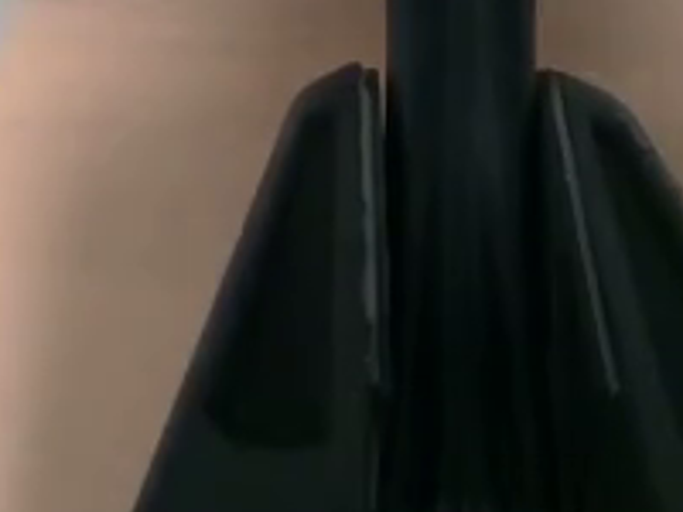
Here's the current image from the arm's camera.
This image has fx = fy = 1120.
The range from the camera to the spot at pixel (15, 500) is one hundred forty-seven millimetres.
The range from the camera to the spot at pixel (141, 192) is one hundred fifty-eight millimetres.
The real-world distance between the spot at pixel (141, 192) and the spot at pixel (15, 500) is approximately forty-four millimetres.
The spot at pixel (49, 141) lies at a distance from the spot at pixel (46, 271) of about twenty millimetres.
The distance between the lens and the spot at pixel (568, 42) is one hundred fifty-eight millimetres.
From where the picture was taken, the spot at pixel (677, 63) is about one hundred fifty-six millimetres away.
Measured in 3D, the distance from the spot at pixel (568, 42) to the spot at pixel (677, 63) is sixteen millimetres.
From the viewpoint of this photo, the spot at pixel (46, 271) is one hundred fifty-six millimetres away.
